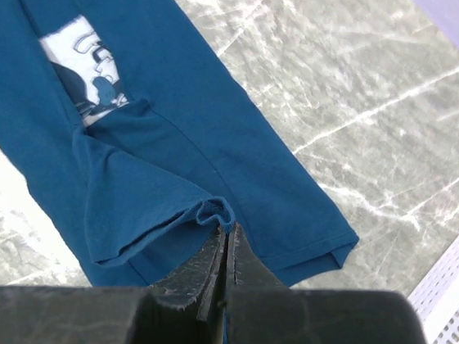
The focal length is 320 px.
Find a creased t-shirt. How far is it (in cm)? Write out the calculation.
Pixel: (137, 141)
Opposite edges: (50, 216), (229, 75)
Span in the image = √((229 - 50)² + (216 - 75)²) = 228 px
Actual span ≈ 22.4 cm
Depth = focal length × actual span / span in the image = 320 × 22.4 / 228 = 31.4 cm
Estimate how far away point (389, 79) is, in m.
0.37
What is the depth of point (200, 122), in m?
0.33
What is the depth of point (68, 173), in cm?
30.3
